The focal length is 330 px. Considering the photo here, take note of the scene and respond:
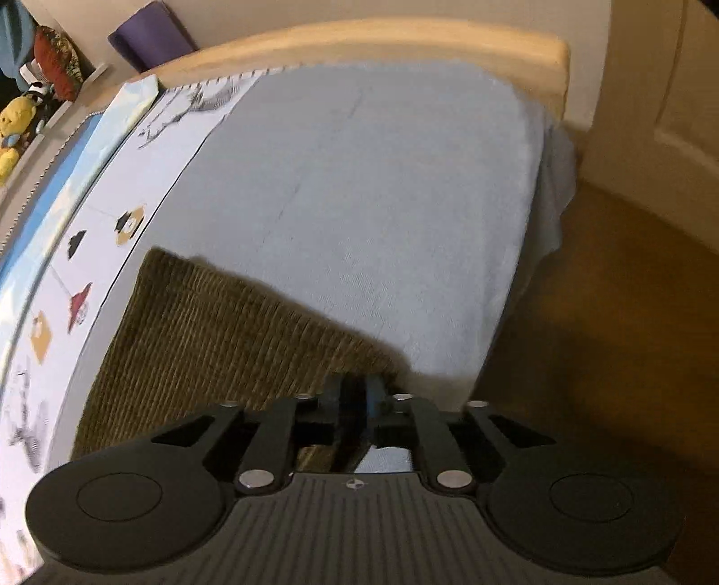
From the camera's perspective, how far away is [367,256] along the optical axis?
0.806 ft

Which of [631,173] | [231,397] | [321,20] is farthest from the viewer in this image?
[321,20]

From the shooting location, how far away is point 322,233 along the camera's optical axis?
265 millimetres

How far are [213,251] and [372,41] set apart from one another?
0.308m

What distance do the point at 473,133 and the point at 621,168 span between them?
0.562 meters

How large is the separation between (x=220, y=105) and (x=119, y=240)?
0.247m

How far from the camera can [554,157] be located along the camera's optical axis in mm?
284

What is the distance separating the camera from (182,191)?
35.6 centimetres

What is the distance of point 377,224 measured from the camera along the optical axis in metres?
0.254

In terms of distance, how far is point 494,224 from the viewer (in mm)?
229

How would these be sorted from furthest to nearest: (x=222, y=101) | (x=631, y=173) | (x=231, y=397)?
(x=631, y=173) → (x=222, y=101) → (x=231, y=397)

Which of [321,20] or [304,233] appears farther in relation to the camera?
[321,20]

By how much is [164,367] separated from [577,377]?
0.587m

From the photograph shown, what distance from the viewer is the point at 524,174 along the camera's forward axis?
23.7cm

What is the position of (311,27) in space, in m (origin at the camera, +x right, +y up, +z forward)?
(-0.066, 0.401, 0.368)

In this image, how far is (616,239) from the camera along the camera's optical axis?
0.538m

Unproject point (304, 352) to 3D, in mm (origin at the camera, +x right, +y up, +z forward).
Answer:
(-32, -31, 208)

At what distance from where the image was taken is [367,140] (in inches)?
11.50

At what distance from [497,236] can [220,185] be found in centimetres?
28.5

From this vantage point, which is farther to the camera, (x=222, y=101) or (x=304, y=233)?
(x=222, y=101)

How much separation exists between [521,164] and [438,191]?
78mm

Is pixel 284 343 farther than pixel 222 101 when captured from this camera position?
No

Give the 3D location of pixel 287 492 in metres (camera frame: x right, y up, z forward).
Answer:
(-0.013, -0.035, 0.054)
